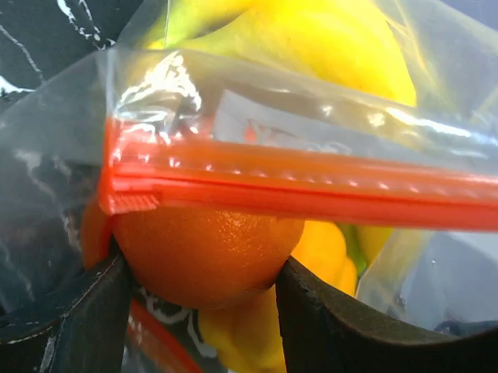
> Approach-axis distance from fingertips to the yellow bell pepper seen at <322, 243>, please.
Roughly 0.5 inches.
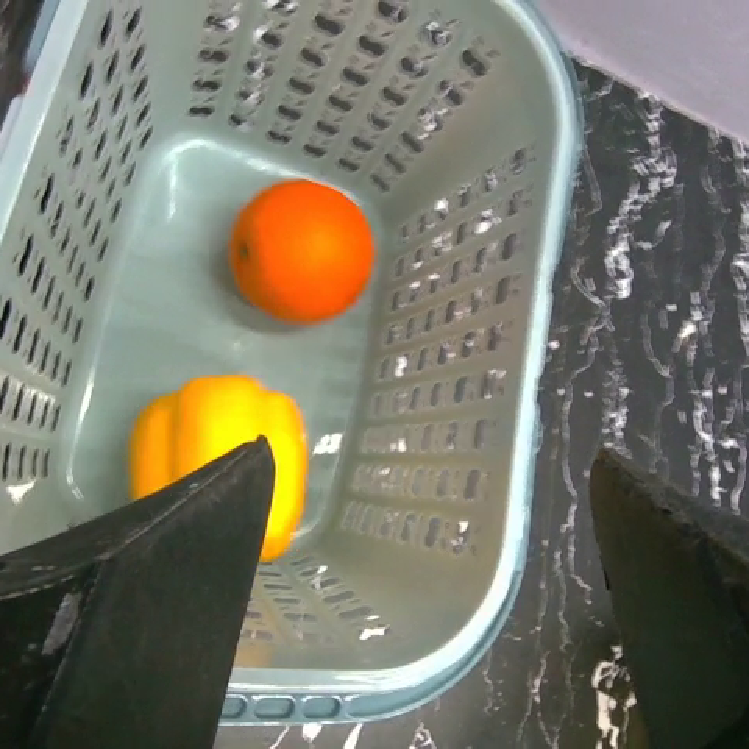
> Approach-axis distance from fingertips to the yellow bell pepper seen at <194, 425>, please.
Roughly 2.8 inches.
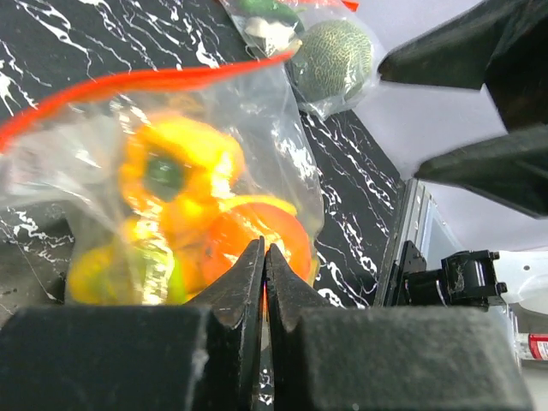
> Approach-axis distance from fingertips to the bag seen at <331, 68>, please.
Roughly 14.2 inches.
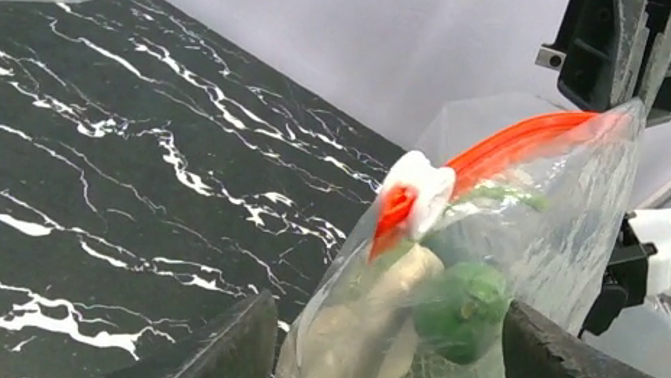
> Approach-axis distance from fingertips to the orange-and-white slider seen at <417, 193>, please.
Roughly 1.2 inches.
